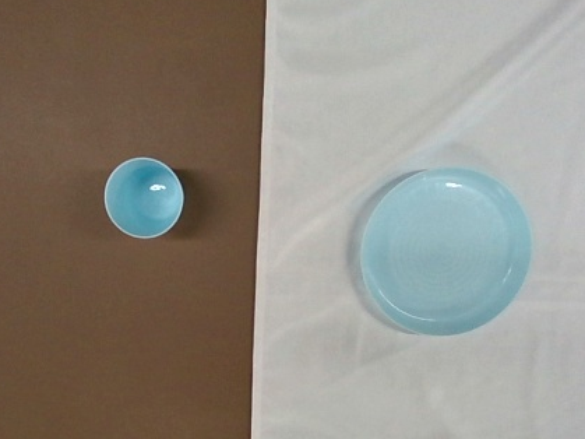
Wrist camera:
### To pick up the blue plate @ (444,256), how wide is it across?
18.7 cm.

